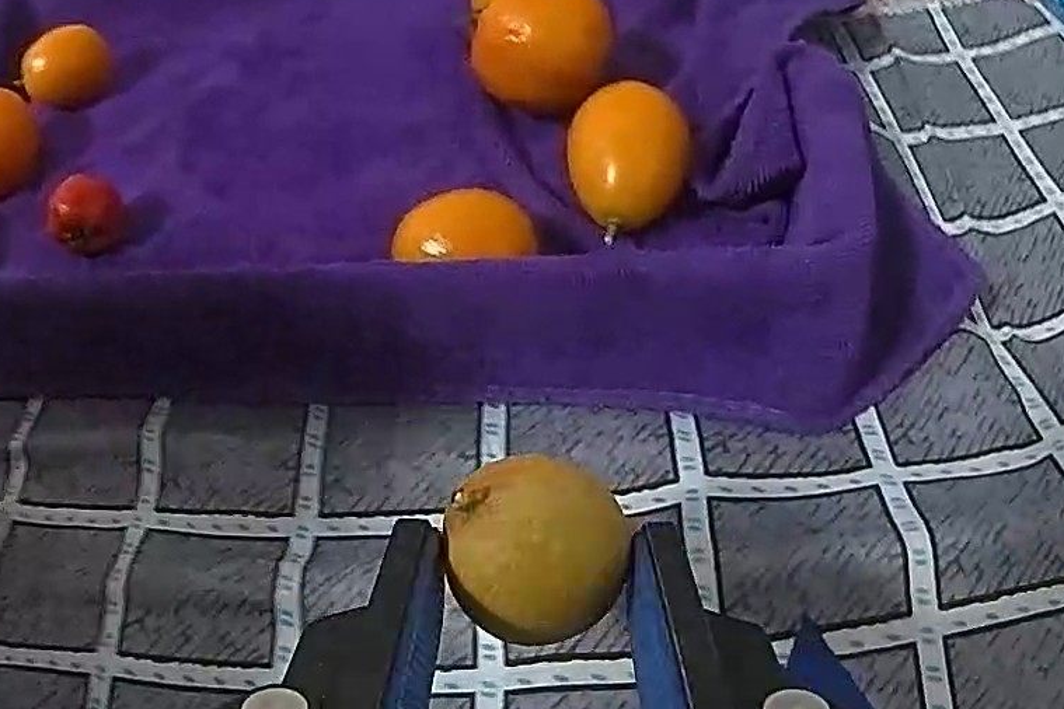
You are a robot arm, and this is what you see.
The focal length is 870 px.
Question: Can you estimate how wide the yellow fruit near <530, 528> actually is? Round it.
Answer: approx. 2 centimeters

Question: How far into the scene is the purple towel, counting from the camera? Round it.
Answer: approx. 28 centimeters

Question: Now find how far the purple towel near <296, 93> is from the yellow fruit near <530, 528>. Round it.
Answer: approx. 22 centimeters

